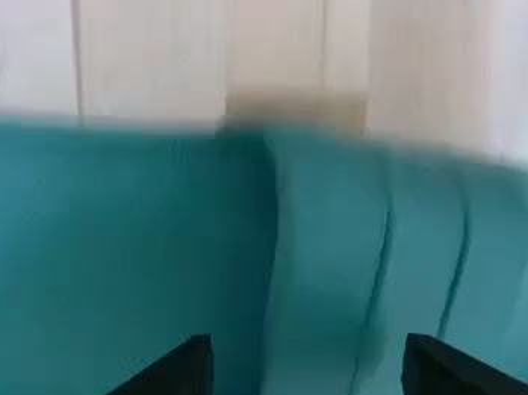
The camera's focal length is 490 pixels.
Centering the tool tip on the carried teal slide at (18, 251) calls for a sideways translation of 0.08m left.
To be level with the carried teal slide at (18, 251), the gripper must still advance 0.03m.
